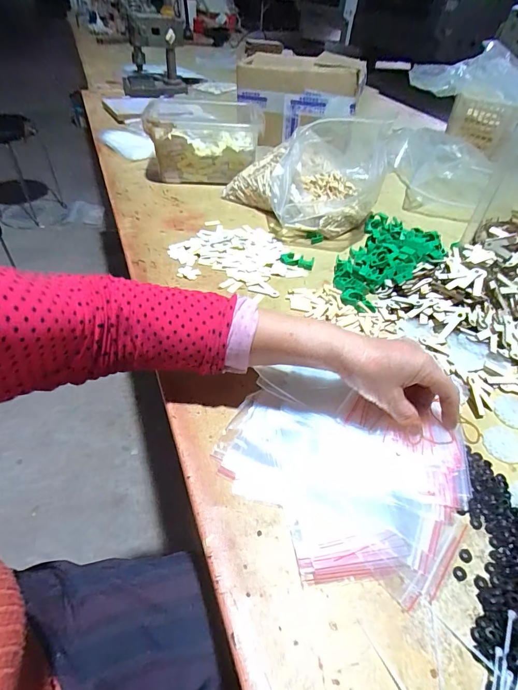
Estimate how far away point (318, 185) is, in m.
0.658
